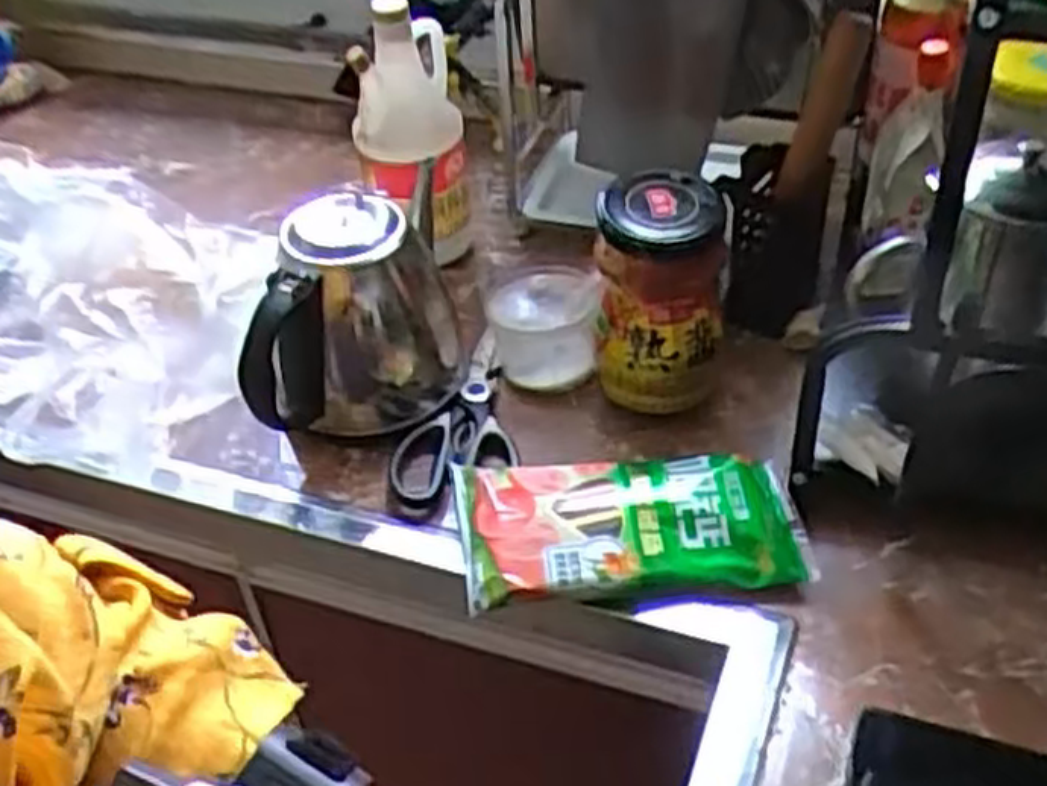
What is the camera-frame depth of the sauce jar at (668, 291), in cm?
75.4
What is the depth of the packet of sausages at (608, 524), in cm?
69.9
